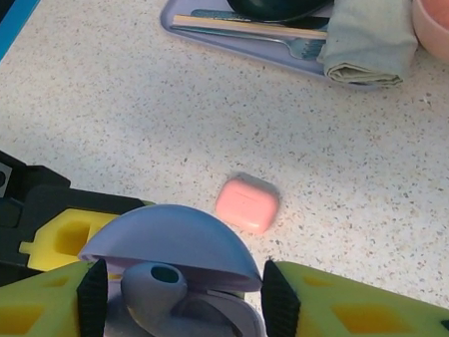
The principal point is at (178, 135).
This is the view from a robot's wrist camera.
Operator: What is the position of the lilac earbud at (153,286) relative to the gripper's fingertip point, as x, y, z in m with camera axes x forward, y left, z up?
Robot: (-0.004, 0.007, 0.000)
